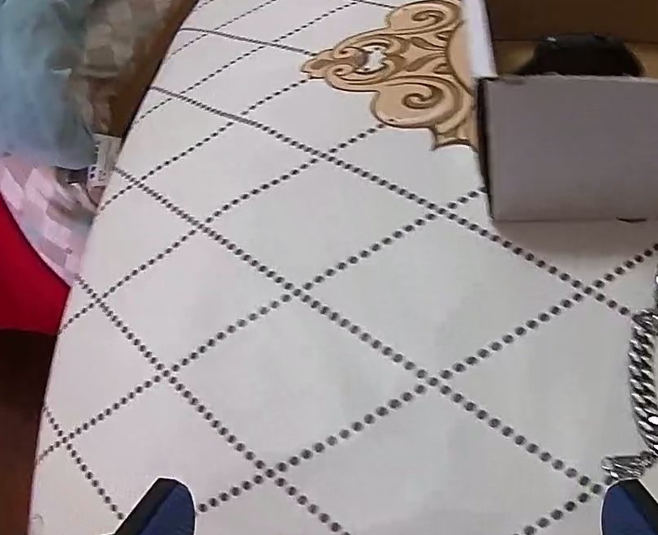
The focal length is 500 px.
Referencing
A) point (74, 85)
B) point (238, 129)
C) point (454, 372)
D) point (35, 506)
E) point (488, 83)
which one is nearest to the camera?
point (488, 83)

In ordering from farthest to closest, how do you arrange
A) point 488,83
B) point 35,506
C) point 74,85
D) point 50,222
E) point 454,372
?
1. point 50,222
2. point 74,85
3. point 35,506
4. point 454,372
5. point 488,83

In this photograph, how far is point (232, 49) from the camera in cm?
29.1

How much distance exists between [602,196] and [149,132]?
0.782ft

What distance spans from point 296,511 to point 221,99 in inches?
8.47

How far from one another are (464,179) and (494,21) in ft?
0.310

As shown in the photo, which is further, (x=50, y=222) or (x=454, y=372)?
(x=50, y=222)

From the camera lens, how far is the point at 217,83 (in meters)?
0.276

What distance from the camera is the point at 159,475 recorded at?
0.168m

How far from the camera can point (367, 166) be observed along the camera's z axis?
208 mm

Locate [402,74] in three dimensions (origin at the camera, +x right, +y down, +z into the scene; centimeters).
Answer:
(3.4, -9.7, 23.3)

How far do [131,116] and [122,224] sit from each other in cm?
28.3

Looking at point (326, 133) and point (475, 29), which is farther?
point (326, 133)

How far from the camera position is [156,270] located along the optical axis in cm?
21.6

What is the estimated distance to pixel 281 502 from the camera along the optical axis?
15.0 cm

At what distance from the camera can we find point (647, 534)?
0.239ft

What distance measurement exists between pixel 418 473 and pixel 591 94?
122 millimetres

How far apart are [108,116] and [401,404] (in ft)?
1.339

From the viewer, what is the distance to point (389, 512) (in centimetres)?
13.8

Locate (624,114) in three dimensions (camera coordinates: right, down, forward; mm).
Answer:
(80, -46, 118)

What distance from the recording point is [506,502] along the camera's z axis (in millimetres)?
129

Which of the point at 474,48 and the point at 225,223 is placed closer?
the point at 474,48

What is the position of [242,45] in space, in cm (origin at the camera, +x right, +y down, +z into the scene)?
(-5.7, -14.0, 29.0)
